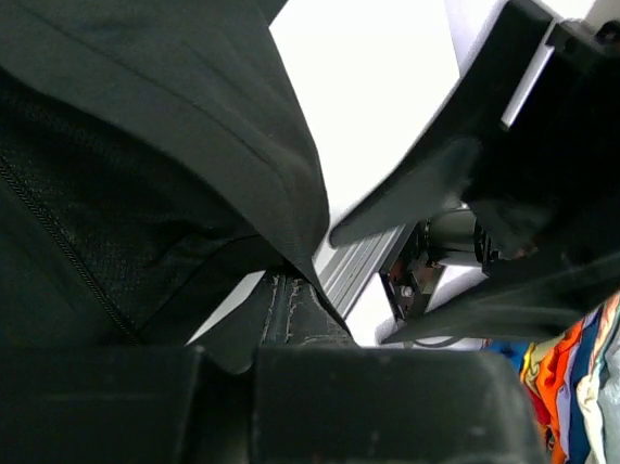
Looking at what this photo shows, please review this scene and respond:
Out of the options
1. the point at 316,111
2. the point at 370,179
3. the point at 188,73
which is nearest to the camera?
the point at 188,73

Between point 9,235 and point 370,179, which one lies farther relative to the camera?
point 370,179

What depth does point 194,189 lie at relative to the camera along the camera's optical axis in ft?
0.731

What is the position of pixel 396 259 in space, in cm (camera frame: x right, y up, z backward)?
(8.5, -2.7, -42.0)

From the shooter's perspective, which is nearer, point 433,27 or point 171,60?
point 171,60

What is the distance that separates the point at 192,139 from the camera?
0.482 feet

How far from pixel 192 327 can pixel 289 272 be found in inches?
5.04

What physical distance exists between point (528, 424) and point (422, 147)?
0.161m

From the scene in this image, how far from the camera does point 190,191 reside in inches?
8.79

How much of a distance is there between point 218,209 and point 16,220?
9.6 centimetres

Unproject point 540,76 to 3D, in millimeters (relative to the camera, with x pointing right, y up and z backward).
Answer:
(86, 58, -159)

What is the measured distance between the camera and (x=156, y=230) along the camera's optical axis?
8.72 inches

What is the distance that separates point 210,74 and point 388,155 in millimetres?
271

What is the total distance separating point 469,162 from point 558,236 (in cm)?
6.0

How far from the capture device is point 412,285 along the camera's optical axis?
1.473 feet

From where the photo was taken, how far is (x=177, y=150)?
141 millimetres

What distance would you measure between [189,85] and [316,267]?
0.195m

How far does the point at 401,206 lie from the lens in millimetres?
197

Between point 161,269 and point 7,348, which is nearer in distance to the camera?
point 7,348

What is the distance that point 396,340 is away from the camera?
0.543 feet

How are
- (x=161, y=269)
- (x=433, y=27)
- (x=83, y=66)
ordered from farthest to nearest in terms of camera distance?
1. (x=433, y=27)
2. (x=161, y=269)
3. (x=83, y=66)

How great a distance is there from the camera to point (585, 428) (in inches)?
23.60

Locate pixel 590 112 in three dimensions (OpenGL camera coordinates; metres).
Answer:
(0.095, 0.041, -0.145)
